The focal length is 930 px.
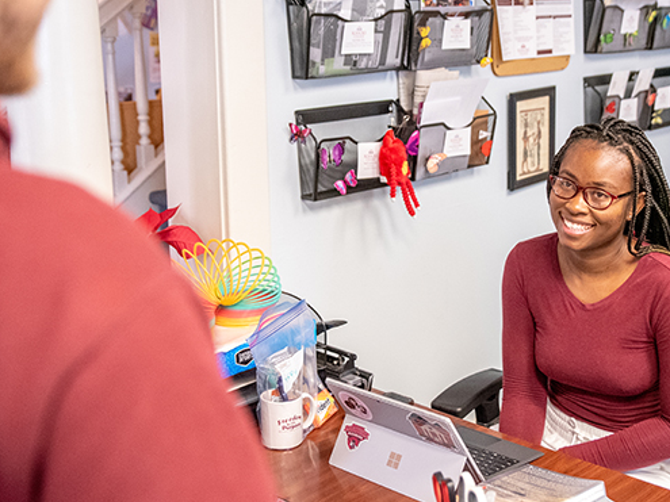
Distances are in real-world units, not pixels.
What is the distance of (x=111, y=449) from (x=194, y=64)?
1.72 metres

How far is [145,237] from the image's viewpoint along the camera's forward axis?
1.54 feet

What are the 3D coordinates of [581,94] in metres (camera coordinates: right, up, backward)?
(0.80, 0.51, -2.99)

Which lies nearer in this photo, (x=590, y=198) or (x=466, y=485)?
(x=466, y=485)

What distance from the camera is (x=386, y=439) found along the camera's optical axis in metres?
1.54

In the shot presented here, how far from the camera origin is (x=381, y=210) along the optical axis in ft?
7.99

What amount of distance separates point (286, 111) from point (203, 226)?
0.32 metres

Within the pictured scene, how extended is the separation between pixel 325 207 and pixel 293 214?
104mm

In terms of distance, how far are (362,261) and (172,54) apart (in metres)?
0.70

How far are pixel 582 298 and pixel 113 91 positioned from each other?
1527mm

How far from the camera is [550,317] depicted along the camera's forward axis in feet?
6.19

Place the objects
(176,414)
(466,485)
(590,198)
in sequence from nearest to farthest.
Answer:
(176,414) → (466,485) → (590,198)

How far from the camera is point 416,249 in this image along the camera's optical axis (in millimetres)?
2559

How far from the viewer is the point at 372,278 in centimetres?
246

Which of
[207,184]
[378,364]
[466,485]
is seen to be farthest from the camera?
[378,364]

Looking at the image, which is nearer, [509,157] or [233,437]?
[233,437]

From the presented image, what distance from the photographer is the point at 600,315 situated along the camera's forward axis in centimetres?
181

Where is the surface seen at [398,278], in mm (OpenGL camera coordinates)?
(173, -73, -2527)

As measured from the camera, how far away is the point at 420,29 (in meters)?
2.32

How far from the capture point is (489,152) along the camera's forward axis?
2.61 m

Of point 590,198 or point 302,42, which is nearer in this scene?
point 590,198

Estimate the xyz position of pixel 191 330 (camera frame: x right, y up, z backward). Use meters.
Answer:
(-0.07, -0.04, -0.45)

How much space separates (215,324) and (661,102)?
6.94 feet
